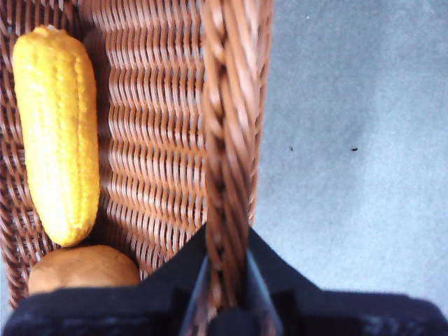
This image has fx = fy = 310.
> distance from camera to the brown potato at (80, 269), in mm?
193 millimetres
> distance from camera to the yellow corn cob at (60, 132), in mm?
186 millimetres
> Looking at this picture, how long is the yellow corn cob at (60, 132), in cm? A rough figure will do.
13 centimetres
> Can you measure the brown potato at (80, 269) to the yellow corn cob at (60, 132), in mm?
83 millimetres
